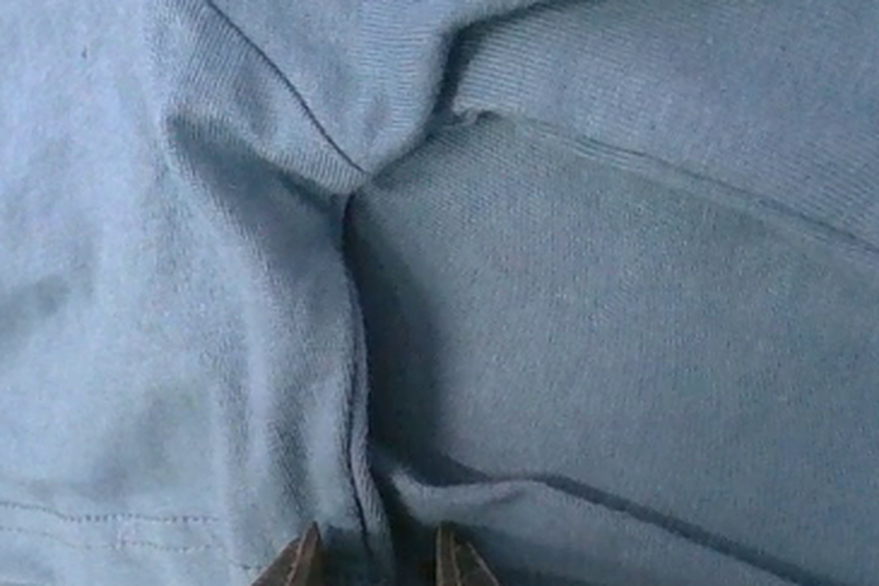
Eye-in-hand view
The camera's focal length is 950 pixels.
Euclidean distance, fingertips → the teal cloth at (364, 551)? [millimeters] Answer in JSON.
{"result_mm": 3}

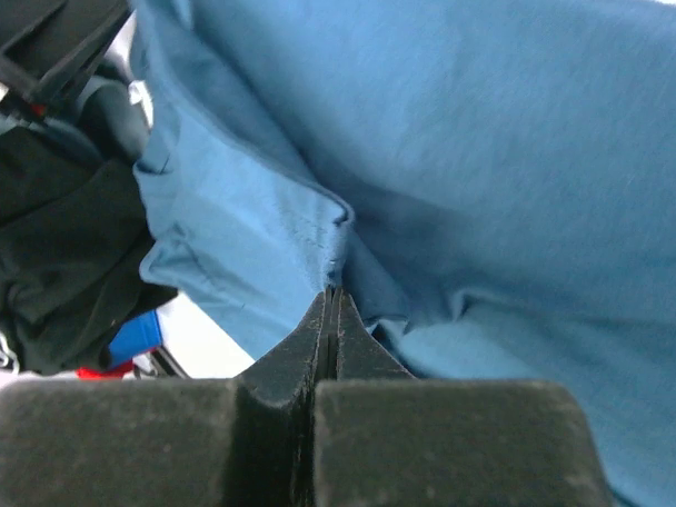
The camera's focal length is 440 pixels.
Euclidean distance, fingertips → the black shirt at (49, 262)? [millimeters] Answer in JSON.
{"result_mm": 300}

